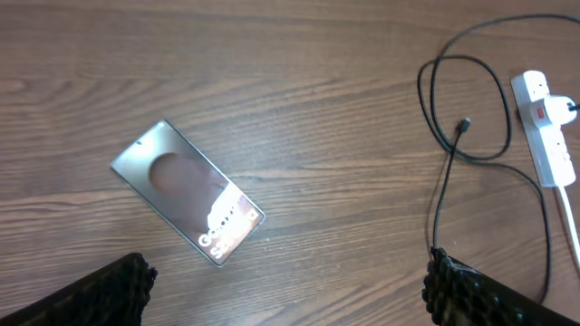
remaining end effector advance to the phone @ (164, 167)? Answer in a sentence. The gripper's remaining advance to be level with the phone @ (164, 167) is 219 mm.
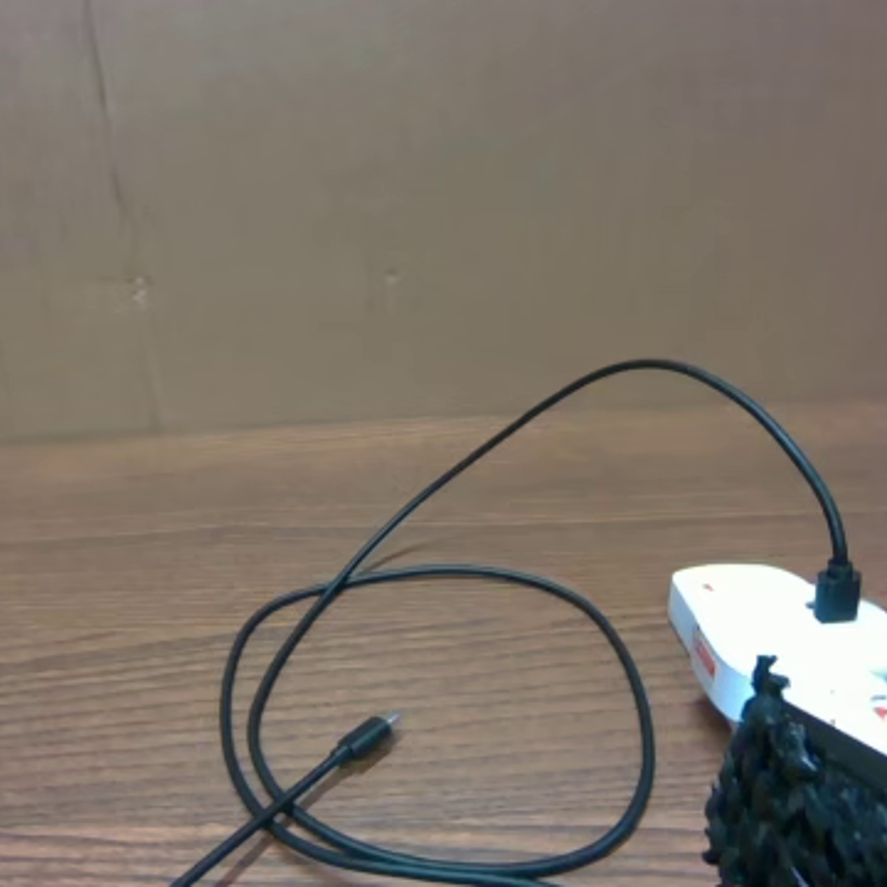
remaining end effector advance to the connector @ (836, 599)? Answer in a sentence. The gripper's remaining advance to be level with the connector @ (836, 599) is 165 mm.
